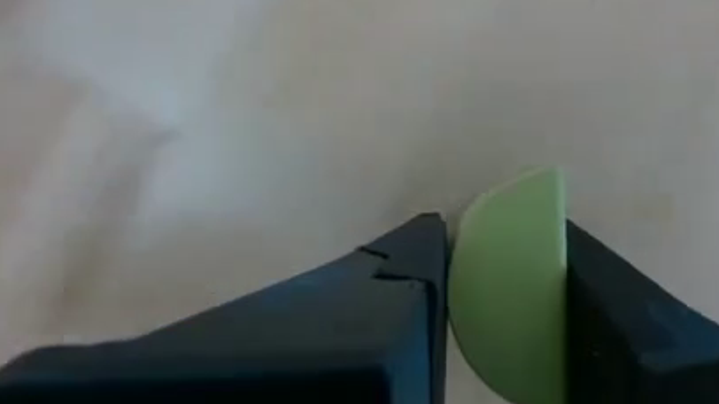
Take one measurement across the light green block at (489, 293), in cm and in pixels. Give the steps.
Actual span ≈ 1.5 cm
Edge pixels: (448, 293), (565, 293)
Apparent span = 565 - 448 = 117 px
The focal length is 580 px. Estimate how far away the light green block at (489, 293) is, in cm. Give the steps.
Depth = focal length × actual span / apparent span = 580 × 1.5 / 117 = 7.4 cm
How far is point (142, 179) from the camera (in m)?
0.105
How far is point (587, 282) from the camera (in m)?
0.077
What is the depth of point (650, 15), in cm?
12.1
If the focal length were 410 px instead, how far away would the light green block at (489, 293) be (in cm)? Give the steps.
Depth = focal length × actual span / apparent span = 410 × 1.5 / 117 = 5.3 cm
